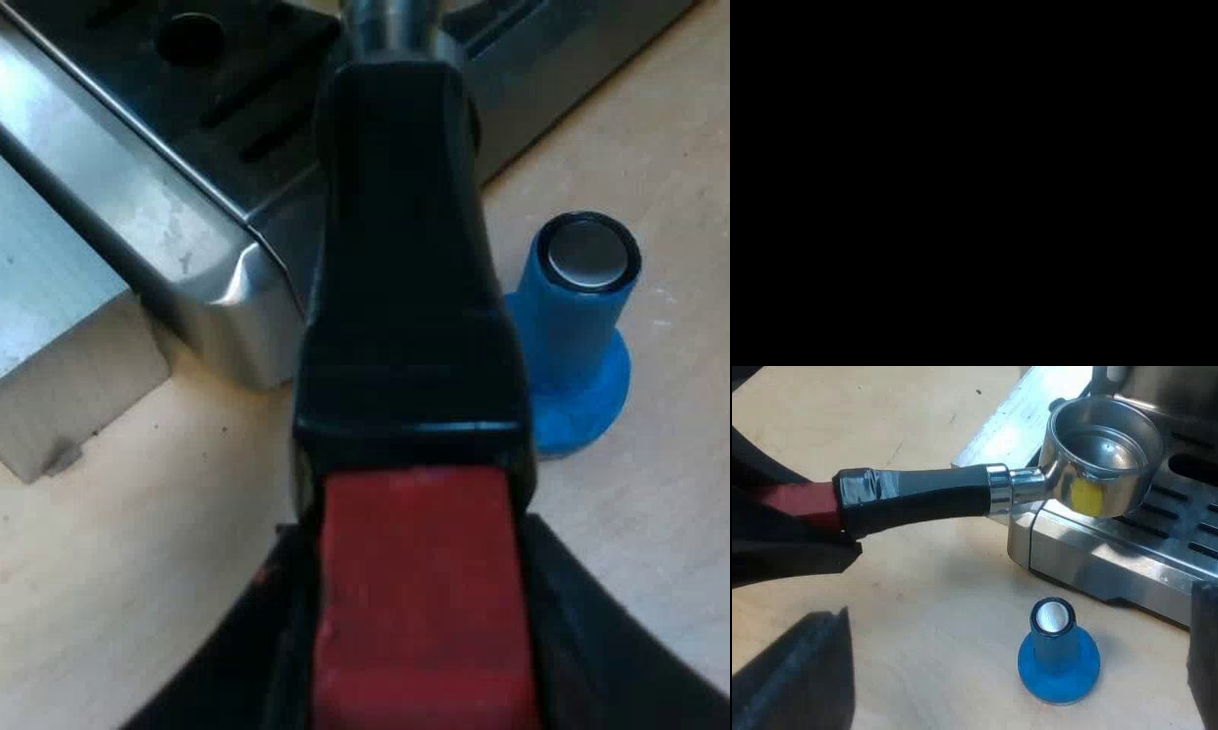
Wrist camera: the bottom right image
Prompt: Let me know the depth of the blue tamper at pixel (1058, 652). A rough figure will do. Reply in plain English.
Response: Depth: 33 cm.

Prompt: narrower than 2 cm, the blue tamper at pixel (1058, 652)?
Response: No

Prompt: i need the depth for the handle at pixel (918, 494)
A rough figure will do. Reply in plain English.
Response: The depth is 28 cm.

